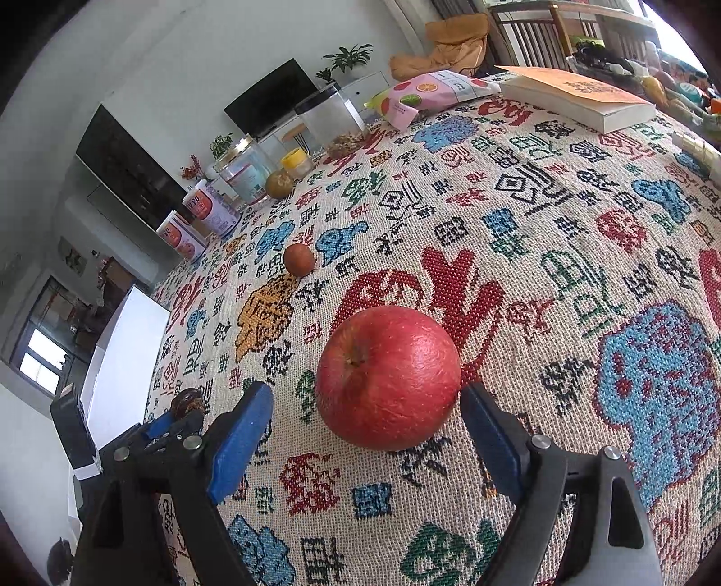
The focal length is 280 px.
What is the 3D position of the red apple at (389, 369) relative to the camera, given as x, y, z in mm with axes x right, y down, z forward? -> (9, 23, 105)
